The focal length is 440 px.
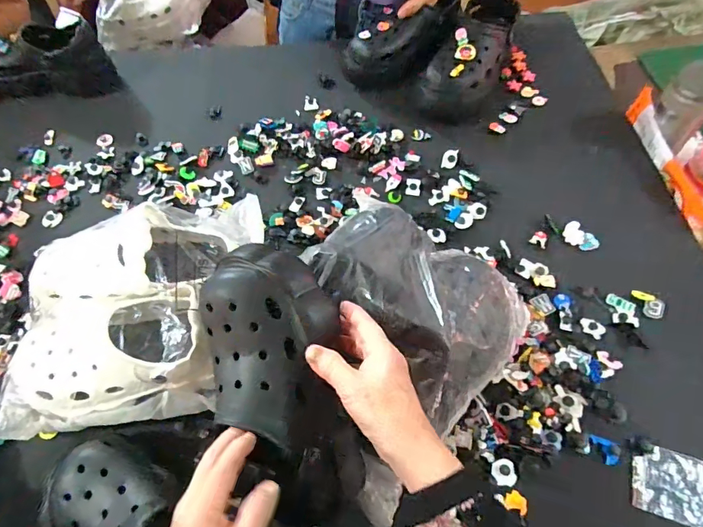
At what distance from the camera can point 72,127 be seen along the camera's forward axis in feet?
2.411

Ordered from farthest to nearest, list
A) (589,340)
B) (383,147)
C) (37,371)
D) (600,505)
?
(383,147), (589,340), (600,505), (37,371)

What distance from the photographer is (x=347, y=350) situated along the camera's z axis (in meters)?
0.423

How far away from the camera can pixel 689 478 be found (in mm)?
514

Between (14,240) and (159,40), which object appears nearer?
(14,240)

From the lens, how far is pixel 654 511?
499mm

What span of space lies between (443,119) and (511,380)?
1.419 ft

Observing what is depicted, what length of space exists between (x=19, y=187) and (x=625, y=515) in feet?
3.090

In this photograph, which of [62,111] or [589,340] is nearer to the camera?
[589,340]

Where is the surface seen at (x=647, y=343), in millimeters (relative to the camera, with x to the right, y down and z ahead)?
(363, 100, 589)

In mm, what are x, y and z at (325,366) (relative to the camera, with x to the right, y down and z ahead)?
(-24, 86, 365)

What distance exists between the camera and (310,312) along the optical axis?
0.409m

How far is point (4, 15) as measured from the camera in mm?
925

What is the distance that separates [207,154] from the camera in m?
0.714

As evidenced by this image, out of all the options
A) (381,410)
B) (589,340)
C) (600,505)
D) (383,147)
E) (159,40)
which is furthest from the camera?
(159,40)

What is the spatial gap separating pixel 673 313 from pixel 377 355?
17.60 inches

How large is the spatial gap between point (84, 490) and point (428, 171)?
61.1 centimetres

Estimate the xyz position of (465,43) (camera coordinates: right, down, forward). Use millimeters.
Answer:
(178, -353, 732)

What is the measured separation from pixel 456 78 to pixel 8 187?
2.483 ft

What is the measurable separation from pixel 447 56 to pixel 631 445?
59.8 centimetres

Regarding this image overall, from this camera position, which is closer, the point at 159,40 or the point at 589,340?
the point at 589,340

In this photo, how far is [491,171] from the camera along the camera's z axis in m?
0.719

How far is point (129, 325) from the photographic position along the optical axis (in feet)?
1.466
